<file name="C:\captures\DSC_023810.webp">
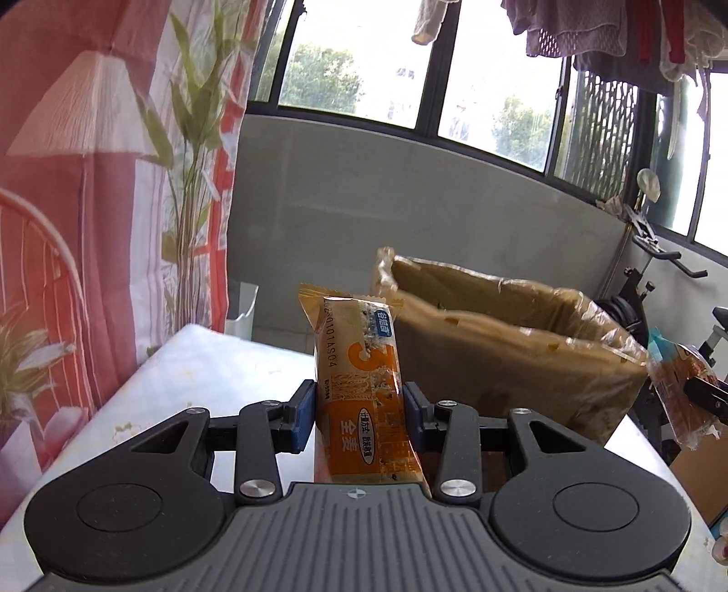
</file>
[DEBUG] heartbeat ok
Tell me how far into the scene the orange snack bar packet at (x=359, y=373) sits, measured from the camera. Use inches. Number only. 5.2
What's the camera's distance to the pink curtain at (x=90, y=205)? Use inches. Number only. 11.6
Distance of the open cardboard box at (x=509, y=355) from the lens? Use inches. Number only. 9.5
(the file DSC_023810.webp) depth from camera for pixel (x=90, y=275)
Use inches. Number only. 12.9
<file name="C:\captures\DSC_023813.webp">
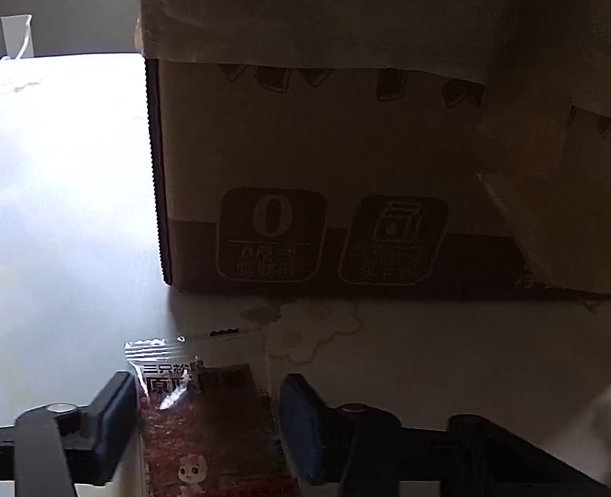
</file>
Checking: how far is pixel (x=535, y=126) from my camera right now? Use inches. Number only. 5.6
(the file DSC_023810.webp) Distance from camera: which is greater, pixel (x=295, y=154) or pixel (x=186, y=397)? pixel (x=295, y=154)
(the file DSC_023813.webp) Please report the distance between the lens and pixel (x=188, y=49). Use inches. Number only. 5.0
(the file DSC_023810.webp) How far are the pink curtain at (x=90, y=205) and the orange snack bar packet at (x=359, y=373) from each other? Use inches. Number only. 15.2
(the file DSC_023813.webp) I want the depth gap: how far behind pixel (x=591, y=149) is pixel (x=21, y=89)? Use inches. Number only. 6.5
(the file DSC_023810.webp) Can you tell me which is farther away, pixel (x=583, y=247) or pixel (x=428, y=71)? pixel (x=583, y=247)
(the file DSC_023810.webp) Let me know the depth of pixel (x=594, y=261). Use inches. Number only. 64.8
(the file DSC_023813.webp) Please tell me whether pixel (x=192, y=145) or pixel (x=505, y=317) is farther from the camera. pixel (x=505, y=317)
